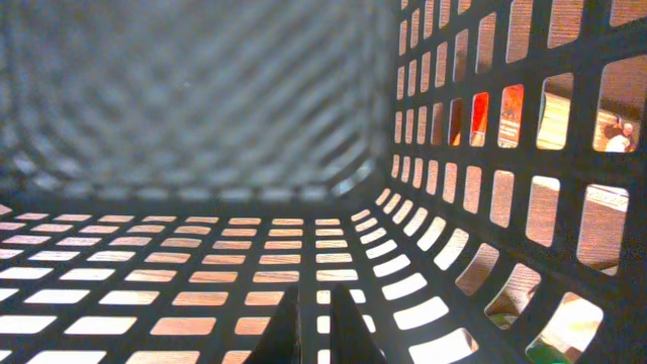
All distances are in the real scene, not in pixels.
the point at <179, 226> distance from the point at <234, 96> = 12 cm
the point at <85, 107>-the point at <58, 274> closer to camera = The point at <58, 274>
sensor-to-point at <234, 96> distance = 29 cm
camera-to-point at <264, 53> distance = 28 cm
